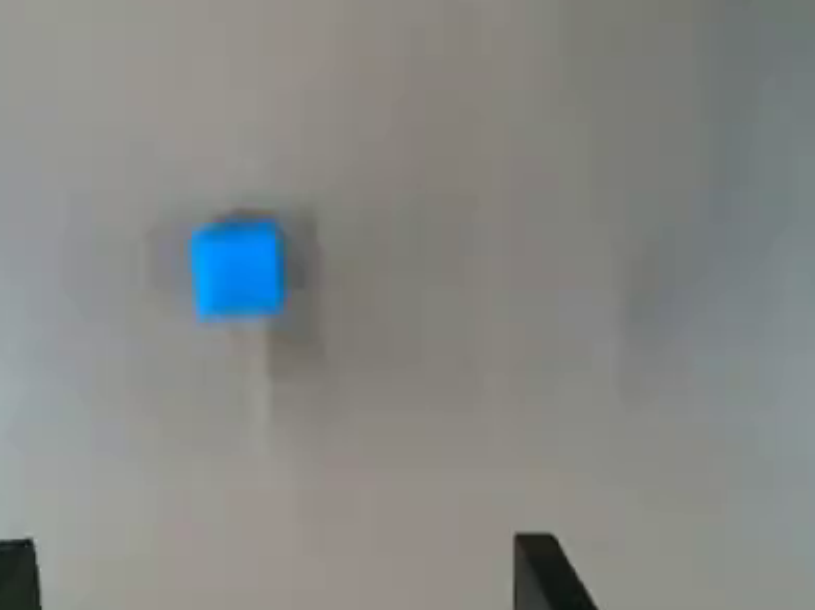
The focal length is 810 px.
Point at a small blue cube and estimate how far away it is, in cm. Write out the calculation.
Position in the image: (234, 255)
Edges: (234, 222), (241, 317)
Size in the image = √((241 − 234)² + (317 − 222)²) = 95 px
True size ≈ 2.4 cm
Depth = focal length × true size / size in the image = 810 × 2.4 / 95 = 20.5 cm
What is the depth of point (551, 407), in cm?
21.4
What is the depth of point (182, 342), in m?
0.212
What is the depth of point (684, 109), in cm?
20.5
